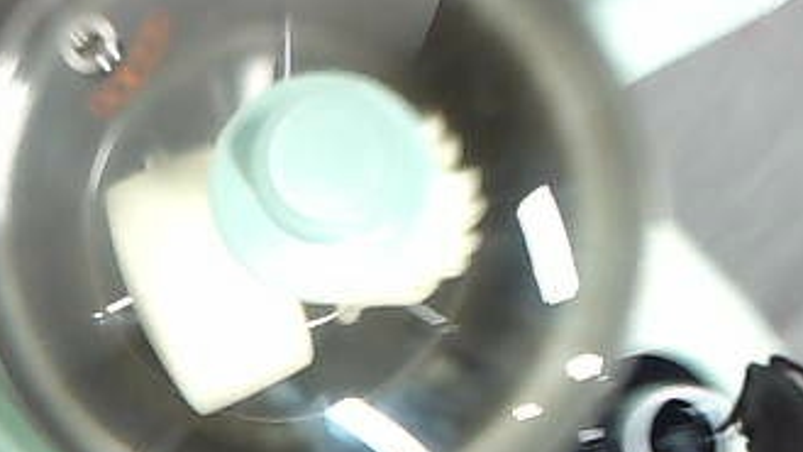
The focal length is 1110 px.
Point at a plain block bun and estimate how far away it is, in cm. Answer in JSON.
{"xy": [198, 289], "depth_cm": 26.3}
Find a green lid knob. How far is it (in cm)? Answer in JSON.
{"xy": [318, 169], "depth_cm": 21.0}
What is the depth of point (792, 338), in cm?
41.4
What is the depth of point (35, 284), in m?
0.25
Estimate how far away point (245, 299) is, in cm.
26.3
